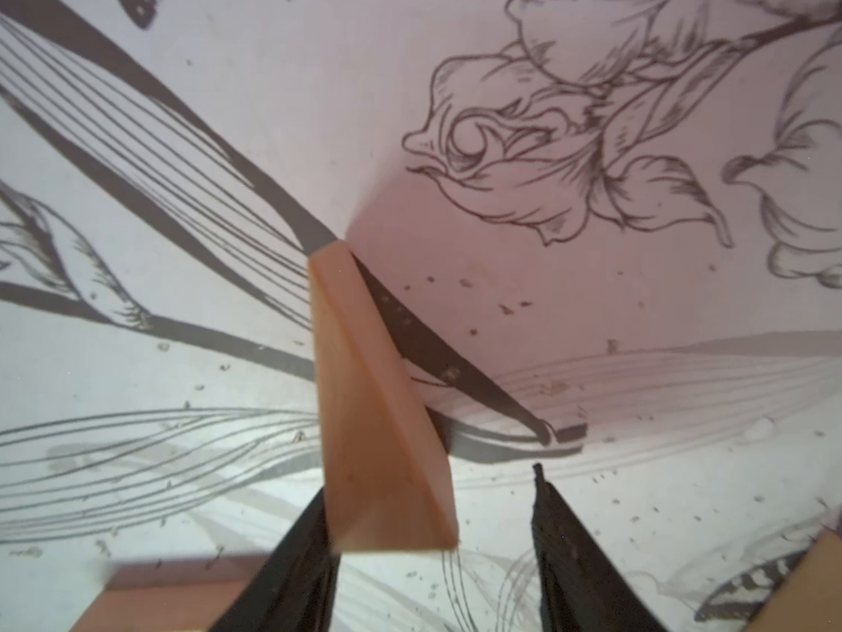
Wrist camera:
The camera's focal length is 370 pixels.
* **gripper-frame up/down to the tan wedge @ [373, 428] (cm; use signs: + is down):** -3.4
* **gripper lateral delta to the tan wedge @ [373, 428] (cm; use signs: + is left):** 1.3
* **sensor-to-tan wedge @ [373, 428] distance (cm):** 7.2
